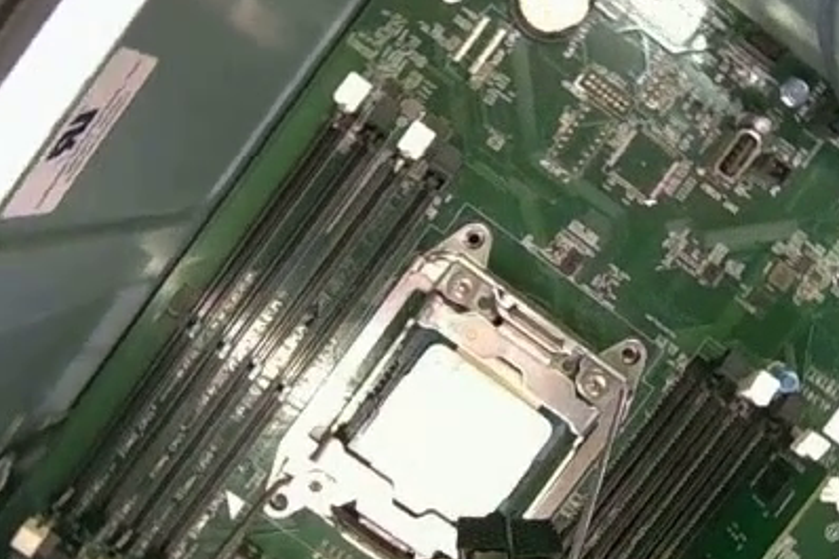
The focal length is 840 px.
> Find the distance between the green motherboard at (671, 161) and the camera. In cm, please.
24.0 cm
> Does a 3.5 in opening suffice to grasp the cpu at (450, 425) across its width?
yes
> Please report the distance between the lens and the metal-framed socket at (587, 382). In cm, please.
23.6 cm
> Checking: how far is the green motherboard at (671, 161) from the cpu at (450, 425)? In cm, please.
9.8 cm
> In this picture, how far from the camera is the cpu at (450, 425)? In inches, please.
9.2 in
